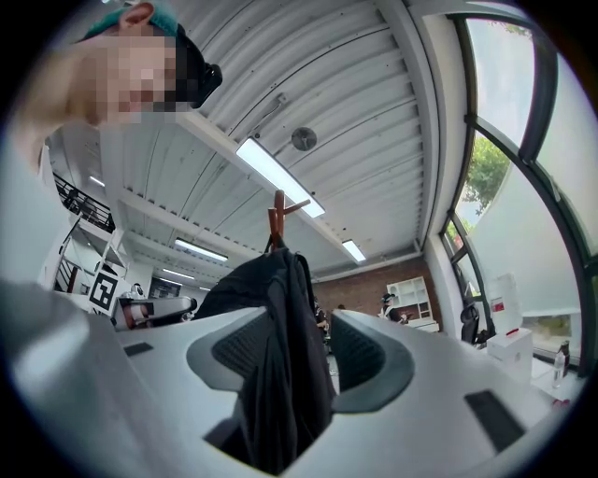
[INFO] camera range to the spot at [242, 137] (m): 1.24
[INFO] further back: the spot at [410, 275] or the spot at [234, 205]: spot at [410, 275]
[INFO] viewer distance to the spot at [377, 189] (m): 1.89
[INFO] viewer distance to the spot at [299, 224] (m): 2.65
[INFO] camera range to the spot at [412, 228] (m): 2.83
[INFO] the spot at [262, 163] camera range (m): 1.16
